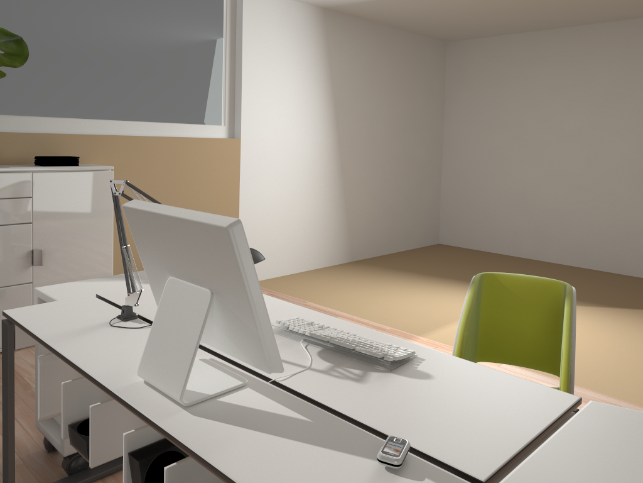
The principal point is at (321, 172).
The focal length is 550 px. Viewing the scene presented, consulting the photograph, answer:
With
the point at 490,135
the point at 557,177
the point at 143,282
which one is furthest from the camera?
the point at 490,135

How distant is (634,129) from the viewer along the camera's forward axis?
566cm

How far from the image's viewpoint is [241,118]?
4871mm

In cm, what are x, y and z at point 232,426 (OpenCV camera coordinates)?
(-19, 53, 115)

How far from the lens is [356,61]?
19.5 feet

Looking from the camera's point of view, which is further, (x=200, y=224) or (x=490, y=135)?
(x=490, y=135)

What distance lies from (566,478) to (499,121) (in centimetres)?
605

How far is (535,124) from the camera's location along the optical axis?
6373 millimetres

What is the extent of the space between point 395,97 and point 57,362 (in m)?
5.29

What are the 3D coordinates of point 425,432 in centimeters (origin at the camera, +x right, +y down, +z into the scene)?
(22, 54, 115)

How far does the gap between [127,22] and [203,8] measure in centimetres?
71

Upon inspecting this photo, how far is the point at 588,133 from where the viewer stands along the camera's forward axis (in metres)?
5.98

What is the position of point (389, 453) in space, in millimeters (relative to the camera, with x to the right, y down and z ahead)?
(125, 516, 1017)

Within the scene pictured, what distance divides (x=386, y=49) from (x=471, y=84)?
1347mm

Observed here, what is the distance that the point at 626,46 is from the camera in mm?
5693

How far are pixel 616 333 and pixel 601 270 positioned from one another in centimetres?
220

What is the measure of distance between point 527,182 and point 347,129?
7.47 feet

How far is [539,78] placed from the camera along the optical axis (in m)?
6.34

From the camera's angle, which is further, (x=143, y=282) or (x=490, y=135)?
(x=490, y=135)

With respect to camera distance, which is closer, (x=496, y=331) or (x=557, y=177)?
(x=496, y=331)

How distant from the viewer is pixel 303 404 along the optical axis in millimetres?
1252

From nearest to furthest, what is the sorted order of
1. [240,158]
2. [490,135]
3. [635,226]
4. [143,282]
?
[143,282], [240,158], [635,226], [490,135]

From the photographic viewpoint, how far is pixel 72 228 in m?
3.51
